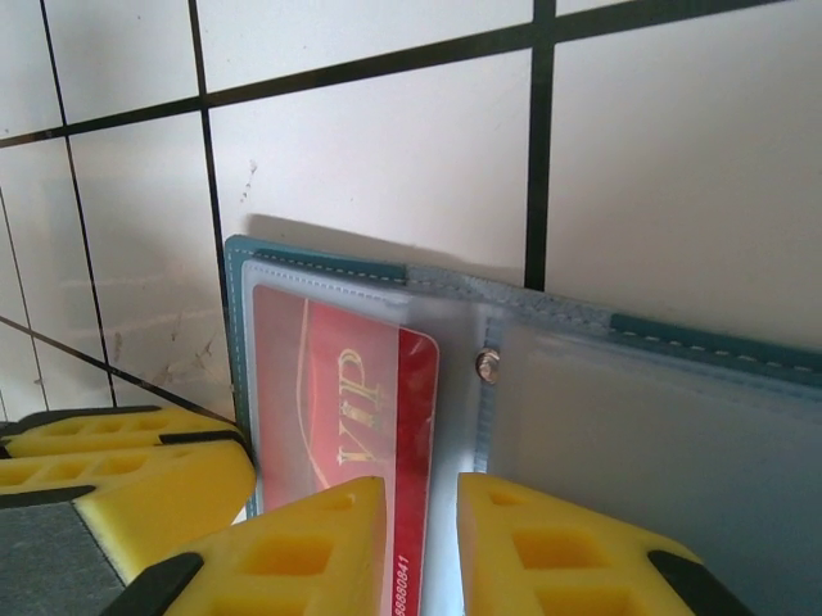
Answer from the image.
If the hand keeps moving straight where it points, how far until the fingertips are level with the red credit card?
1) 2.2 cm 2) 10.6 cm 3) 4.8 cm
1
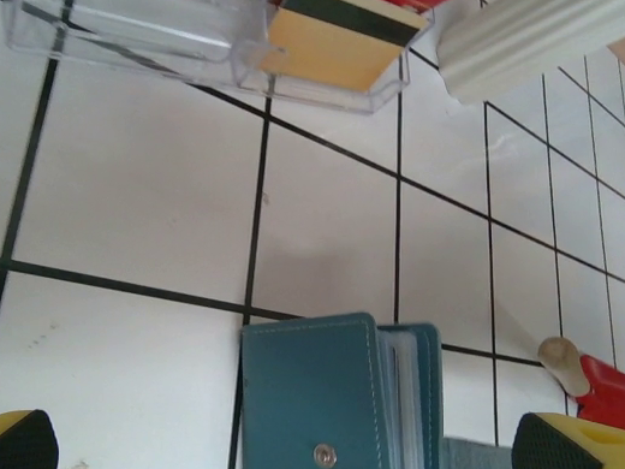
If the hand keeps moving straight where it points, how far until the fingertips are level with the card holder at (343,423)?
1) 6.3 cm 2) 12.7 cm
1
